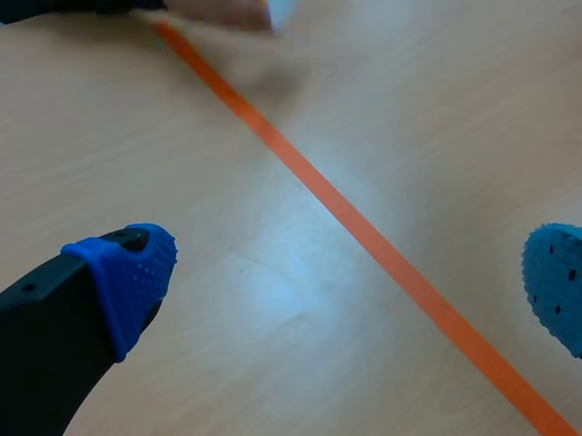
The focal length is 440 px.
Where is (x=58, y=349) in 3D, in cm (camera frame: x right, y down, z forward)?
(-4.1, 2.3, 7.9)

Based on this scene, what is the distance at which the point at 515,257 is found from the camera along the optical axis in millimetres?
333

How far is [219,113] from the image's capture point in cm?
42.6

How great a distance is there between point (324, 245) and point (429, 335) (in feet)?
0.34

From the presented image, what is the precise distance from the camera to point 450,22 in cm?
50.9

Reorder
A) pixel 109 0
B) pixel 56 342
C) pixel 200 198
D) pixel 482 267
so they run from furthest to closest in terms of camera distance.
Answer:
1. pixel 109 0
2. pixel 200 198
3. pixel 482 267
4. pixel 56 342

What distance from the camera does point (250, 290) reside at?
0.32 metres

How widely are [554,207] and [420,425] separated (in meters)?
0.22

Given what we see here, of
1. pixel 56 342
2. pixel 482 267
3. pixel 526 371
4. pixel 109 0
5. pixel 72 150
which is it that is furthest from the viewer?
pixel 109 0

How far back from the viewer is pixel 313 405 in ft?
0.91

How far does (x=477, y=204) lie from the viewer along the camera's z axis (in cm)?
36.2

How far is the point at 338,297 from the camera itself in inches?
12.49

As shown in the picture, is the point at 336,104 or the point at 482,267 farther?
the point at 336,104

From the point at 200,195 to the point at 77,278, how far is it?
0.29m

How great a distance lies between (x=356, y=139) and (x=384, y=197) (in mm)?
70

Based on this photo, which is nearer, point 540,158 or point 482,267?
point 482,267

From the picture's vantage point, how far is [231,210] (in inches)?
14.24

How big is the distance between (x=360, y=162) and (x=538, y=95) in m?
0.21

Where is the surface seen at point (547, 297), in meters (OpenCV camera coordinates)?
(0.058, 0.018, 0.096)

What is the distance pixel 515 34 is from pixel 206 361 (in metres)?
0.49

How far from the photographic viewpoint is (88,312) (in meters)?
0.09

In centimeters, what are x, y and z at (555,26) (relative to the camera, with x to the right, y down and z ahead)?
(31.6, -23.0, 50.7)

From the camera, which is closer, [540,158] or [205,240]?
[205,240]
